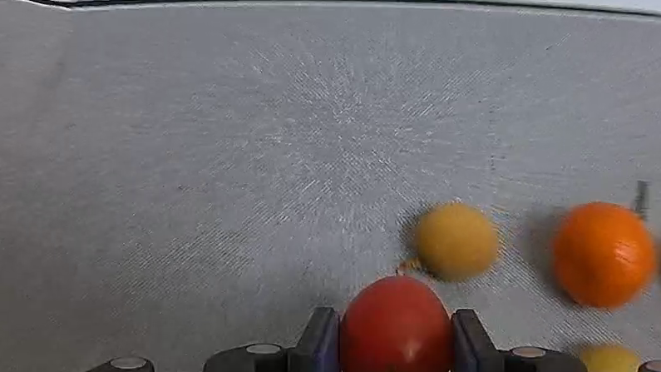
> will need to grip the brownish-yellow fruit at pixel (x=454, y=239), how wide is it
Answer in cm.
I'd put it at 3.1 centimetres.
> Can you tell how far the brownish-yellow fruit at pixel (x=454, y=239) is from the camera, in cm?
Somewhere near 22.1 centimetres.
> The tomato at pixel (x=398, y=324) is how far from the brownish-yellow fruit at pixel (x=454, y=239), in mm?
Best guess: 90 millimetres.
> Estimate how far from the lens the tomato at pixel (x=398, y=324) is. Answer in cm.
The camera is 13.4 centimetres from the tomato at pixel (x=398, y=324).
